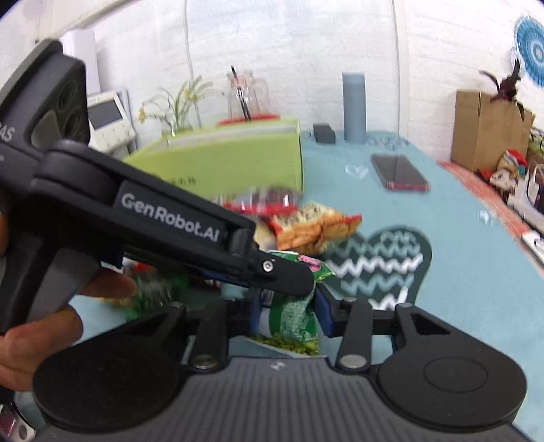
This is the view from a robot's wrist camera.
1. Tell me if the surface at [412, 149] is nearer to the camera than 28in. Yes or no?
Yes.
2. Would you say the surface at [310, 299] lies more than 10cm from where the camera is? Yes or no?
Yes.
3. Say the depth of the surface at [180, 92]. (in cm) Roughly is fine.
72cm.
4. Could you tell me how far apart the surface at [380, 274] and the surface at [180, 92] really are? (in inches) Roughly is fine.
32in.
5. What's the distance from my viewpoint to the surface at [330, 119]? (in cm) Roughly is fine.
75cm.
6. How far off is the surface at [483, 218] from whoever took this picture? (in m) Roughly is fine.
0.27m.
